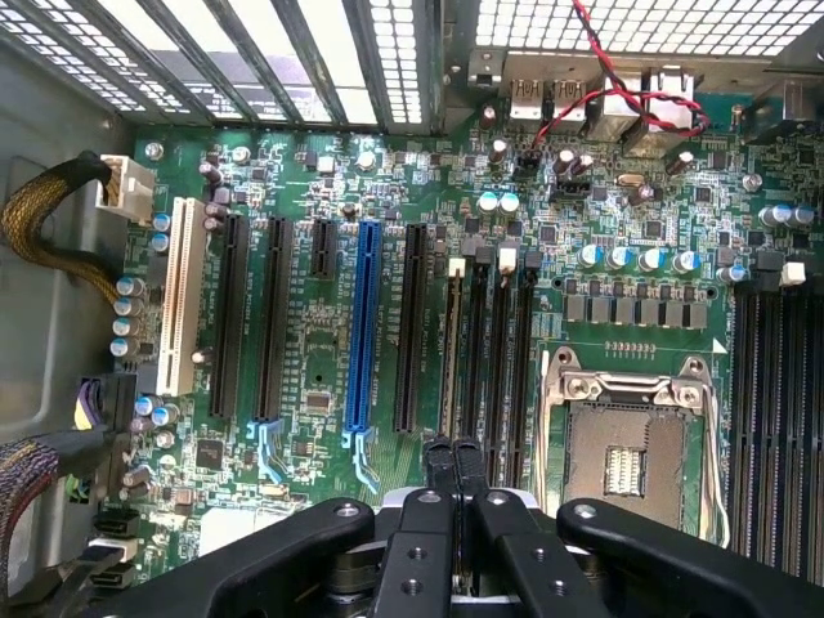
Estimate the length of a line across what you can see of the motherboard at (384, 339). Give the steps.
Actual size ≈ 27.2 cm
Edges: (114, 355), (735, 320)
Size in the image = √((735 − 114)² + (355 − 320)²) = 622 px
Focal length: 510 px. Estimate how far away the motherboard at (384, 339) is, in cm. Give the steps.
Distance from the camera = focal length × actual size / size in the image = 510 × 27.2 / 622 = 22.3 cm
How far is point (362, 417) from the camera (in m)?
0.216
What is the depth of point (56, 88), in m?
0.197
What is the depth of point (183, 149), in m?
0.235
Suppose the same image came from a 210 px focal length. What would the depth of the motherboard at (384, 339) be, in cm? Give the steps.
Distance from the camera = focal length × actual size / size in the image = 210 × 27.2 / 622 = 9.2 cm
